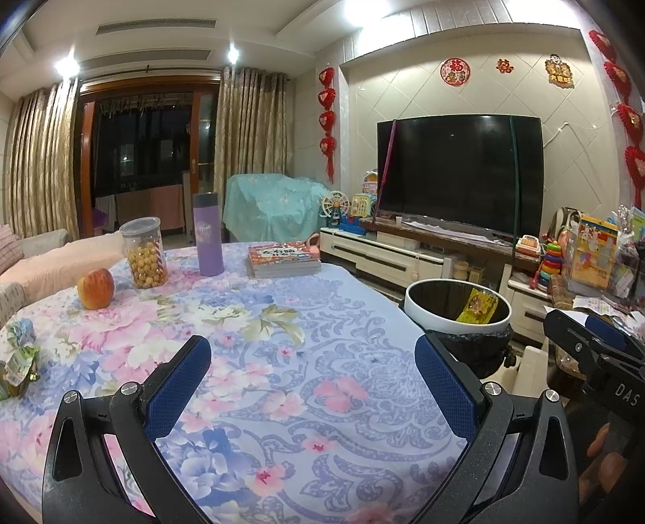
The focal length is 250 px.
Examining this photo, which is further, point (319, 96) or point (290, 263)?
point (319, 96)

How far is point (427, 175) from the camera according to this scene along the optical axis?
1406mm

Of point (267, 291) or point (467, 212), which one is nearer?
point (267, 291)

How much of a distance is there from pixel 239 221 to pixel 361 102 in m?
1.644

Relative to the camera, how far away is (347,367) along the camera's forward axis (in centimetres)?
27.4

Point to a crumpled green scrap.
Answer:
[18, 363]

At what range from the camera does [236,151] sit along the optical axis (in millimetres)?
2519

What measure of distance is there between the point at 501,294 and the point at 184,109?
4064mm

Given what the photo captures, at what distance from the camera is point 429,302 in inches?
18.04

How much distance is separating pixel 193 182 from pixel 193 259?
7.567 ft

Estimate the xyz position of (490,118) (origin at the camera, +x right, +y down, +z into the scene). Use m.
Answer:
(1.024, -0.831, 0.942)

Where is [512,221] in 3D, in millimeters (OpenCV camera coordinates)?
(1087, -235, 992)

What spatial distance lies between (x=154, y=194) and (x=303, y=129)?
2.350m

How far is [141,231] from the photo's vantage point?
0.441 metres

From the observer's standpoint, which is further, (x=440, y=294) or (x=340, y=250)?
(x=340, y=250)

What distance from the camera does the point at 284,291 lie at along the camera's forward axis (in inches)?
18.96

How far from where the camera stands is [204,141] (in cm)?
248.6

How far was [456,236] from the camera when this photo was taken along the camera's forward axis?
1.255 meters
